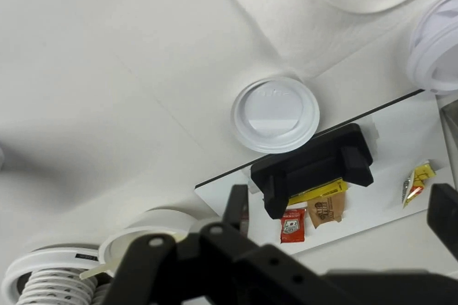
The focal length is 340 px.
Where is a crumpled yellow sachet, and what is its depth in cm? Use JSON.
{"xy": [417, 184], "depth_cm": 41.8}
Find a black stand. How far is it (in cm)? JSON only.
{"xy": [312, 163], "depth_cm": 38.4}
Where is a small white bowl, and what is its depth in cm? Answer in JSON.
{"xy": [276, 114], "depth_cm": 35.8}
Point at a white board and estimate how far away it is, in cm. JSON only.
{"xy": [396, 123], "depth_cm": 37.5}
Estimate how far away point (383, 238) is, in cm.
50.5
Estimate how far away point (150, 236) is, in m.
0.109
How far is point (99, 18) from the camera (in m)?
0.286
